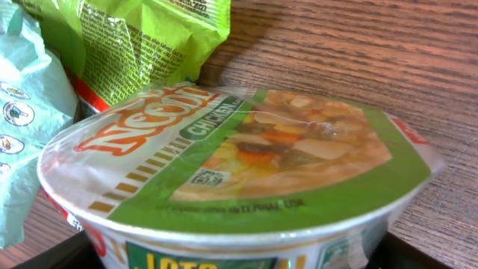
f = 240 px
Is the green packet at (130, 43) positioned to the left or right of the gripper in this frame? Tell me briefly. Left, judging by the image.
Determine, in the wrist camera frame, whether the TCP must shift up or down to point straight at the green packet at (130, 43). Answer in a sentence. Camera frame says up.
